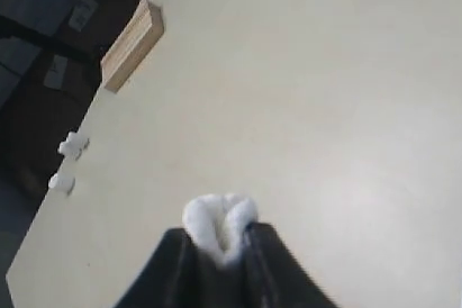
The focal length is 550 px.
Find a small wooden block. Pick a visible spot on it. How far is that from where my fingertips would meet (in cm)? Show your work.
Where the fingertips would meet: at (221, 273), depth ≈ 12.0 cm
Small wooden block: at (142, 34), depth ≈ 65.8 cm
Ahead = object depth - fingertip depth = 65.8 - 12.0 = 53.8 cm
Right of the fingertips ≈ -8.7 cm
Down from the fingertips ≈ -13.3 cm
Distance = √(ahead² + right² + down²) = √(53.8² + (-8.7)² + (-13.3)²) = 56.1 cm
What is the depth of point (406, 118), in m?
0.333
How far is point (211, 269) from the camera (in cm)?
10.7
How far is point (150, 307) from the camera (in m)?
0.085
